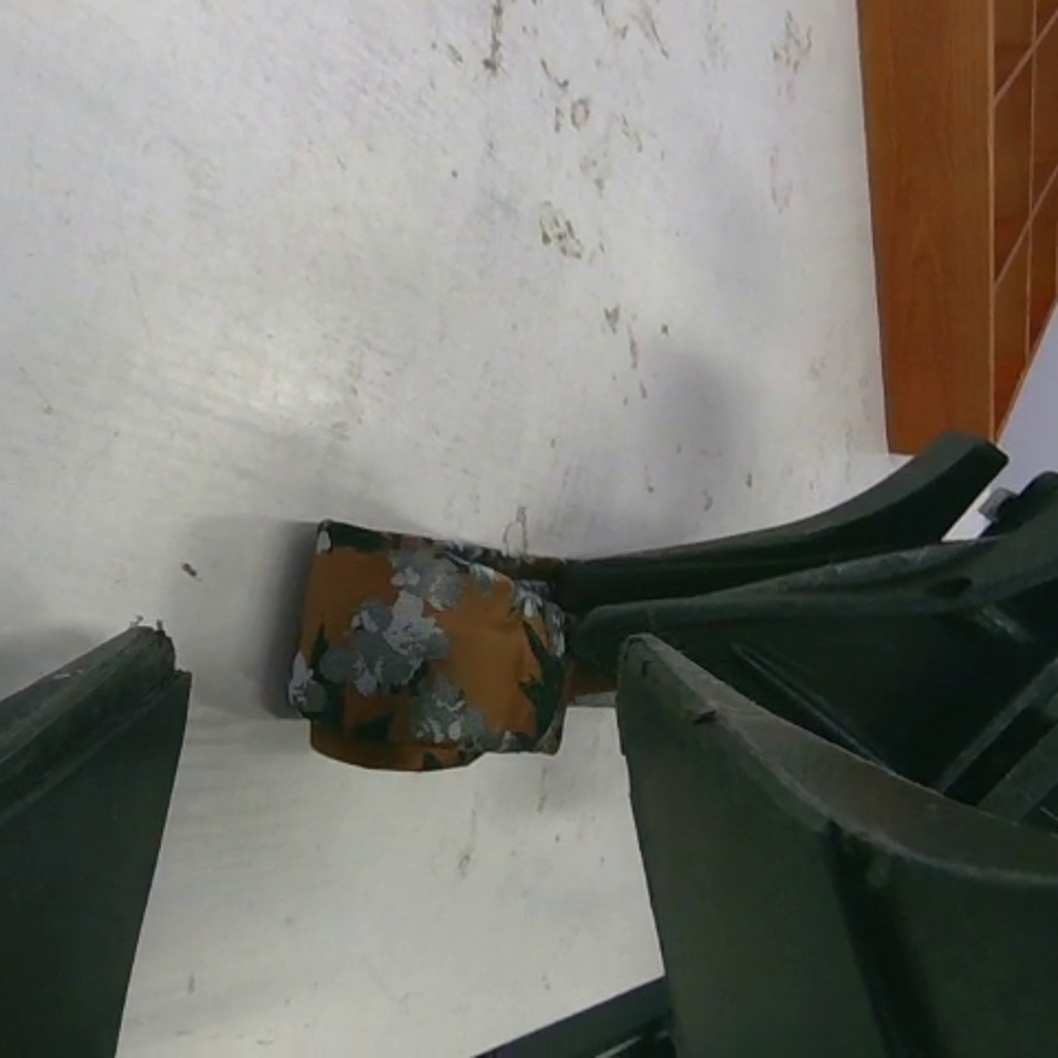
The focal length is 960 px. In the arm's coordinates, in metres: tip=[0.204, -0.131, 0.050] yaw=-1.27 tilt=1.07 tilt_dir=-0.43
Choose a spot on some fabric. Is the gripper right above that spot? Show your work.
Fabric: pixel (428, 677)
Going straight down, the gripper lands at: (208, 603)
Offset right in the image ≈ 0.019 m
Offset up in the image ≈ -0.011 m
Image right, in the arm's axes = (cos(yaw), sin(yaw)) = (cos(-1.27), sin(-1.27)) = (0.296, -0.955)
Image up, in the arm's axes = (-sin(yaw), cos(yaw)) = (0.955, 0.296)
Move = offset right × image right + offset up × image up = 0.019 × (0.296, -0.955) + (-0.011) × (0.955, 0.296) = (-0.005, -0.021) m
New position = tip + move = (0.204, -0.131) + (-0.005, -0.021) = (0.199, -0.152) m
Length of the move = √((-0.005)² + (-0.021)²) = 0.022 m
Lined up (within 0.02 m)? 0.022 ≥ 0.02, so no
